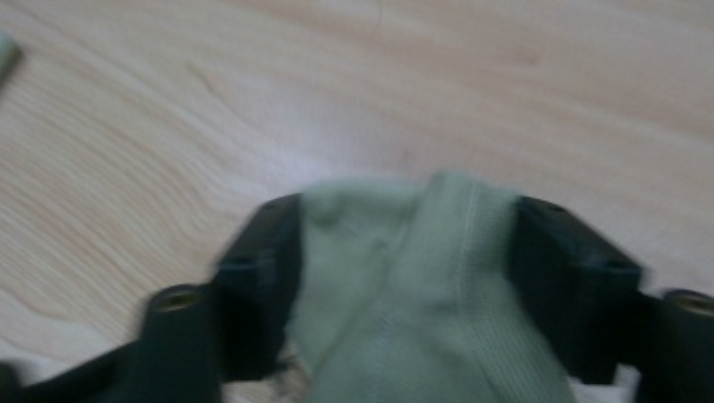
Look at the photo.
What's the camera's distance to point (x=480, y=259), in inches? About 3.8 inches
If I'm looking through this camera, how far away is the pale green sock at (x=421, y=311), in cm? About 9.3 centimeters
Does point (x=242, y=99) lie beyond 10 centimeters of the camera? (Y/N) Y
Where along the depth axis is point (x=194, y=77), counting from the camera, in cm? About 16.5 centimeters
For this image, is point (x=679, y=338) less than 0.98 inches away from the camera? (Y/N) N
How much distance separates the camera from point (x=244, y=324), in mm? About 70 millimeters
